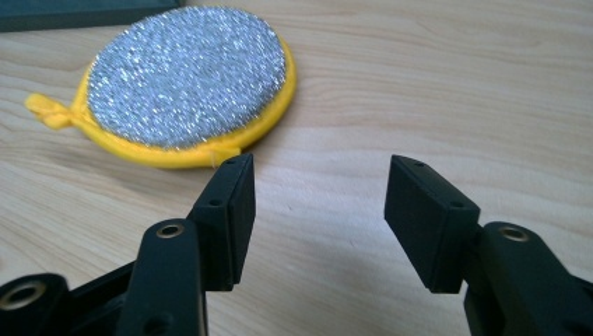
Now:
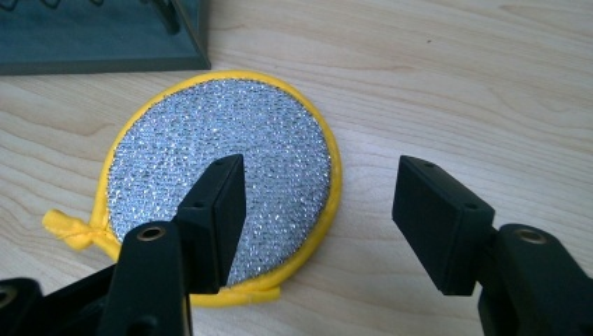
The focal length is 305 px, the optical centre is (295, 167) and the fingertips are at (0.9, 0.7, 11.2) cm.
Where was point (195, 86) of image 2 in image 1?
[172, 12]
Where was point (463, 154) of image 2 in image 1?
[398, 65]
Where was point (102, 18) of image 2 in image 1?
out of view
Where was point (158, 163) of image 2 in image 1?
[136, 60]
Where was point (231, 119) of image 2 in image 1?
[202, 30]
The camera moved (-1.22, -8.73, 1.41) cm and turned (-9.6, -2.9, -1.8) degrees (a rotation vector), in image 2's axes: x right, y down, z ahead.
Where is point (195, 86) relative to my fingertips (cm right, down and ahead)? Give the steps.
Same point in image 1: (172, 12)
Lens distortion: small
Without the rotation = (172, 12) rotated by (9.6, 2.9, 1.8) degrees = (184, -59)
Disparity in y = -59 − 86 = -145 px
Pixels from centre = -59 − 167 = -226 px
Depth = (focal length × move down − pixels from centre × move ahead) ÷ disparity = (305 × (-8.73) − (-226) × 1.41) ÷ (-145) = (-2662.65 − (-318.66)) ÷ (-145) = -2343.99 ÷ (-145) = 16.2 cm
Right of the camera = (x − centre x) × depth ÷ focal length = (195 − 295) × 16.2 ÷ 305 = -5.3 cm
Down from the camera = (y − centre y) × depth ÷ focal length = (86 − 167) × 16.2 ÷ 305 = -4.3 cm
Offset = (right, down, depth) − fingertips = (-5.3, -4.3, 16.2) − (0.9, 0.7, 11.2) = (-6.2, -5.0, 5.0) cm
Between the fingers? no
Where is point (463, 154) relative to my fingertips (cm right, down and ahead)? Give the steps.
Same point in image 1: (398, 65)
Lens distortion: small
Without the rotation = (398, 65) rotated by (9.6, 2.9, 1.8) degrees = (428, 5)
Disparity in y = 5 − 154 = -149 px
Pixels from centre = 5 − 167 = -162 px
Depth = (focal length × move down − pixels from centre × move ahead) ÷ disparity = (305 × (-8.73) − (-162) × 1.41) ÷ (-149) = (-2662.65 − (-228.42)) ÷ (-149) = -2434.23 ÷ (-149) = 16.3 cm
Right of the camera = (x − centre x) × depth ÷ focal length = (463 − 295) × 16.3 ÷ 305 = 9.0 cm
Down from the camera = (y − centre y) × depth ÷ focal length = (154 − 167) × 16.3 ÷ 305 = -0.7 cm
Offset = (right, down, depth) − fingertips = (9.0, -0.7, 16.3) − (0.9, 0.7, 11.2) = (8.1, -1.4, 5.1) cm
Between the fingers? no
